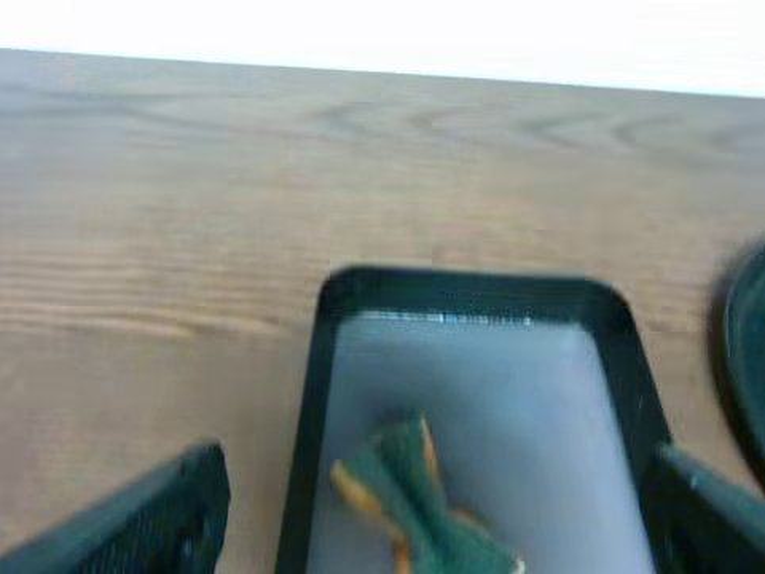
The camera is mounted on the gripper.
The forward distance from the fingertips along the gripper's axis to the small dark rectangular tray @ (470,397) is 17.6 centimeters.
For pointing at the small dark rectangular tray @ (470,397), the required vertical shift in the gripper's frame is down.
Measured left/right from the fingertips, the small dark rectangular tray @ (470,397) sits 2.1 centimeters to the right.
